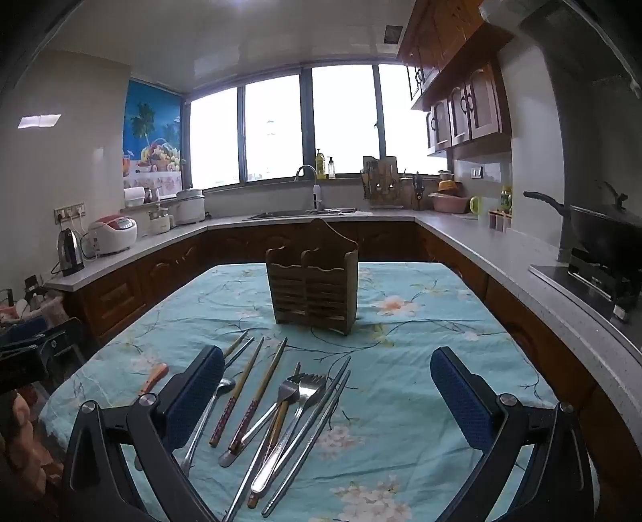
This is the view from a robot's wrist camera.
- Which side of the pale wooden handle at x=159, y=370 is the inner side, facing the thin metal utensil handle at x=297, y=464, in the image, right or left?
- Right
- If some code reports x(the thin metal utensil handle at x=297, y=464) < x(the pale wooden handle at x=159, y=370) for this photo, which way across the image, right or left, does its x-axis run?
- Left
